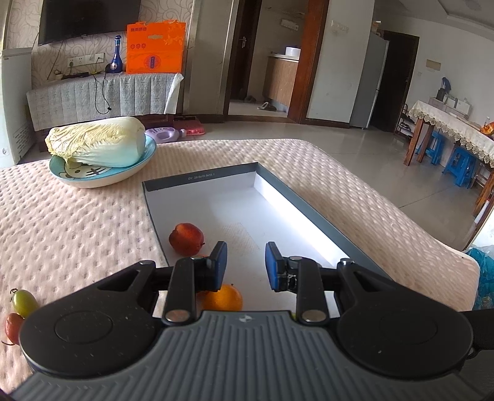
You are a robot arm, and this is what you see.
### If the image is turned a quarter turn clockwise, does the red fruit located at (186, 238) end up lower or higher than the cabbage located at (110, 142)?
lower

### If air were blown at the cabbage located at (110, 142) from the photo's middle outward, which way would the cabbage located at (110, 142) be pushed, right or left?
left

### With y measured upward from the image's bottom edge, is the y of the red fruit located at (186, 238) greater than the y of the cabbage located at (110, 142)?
no

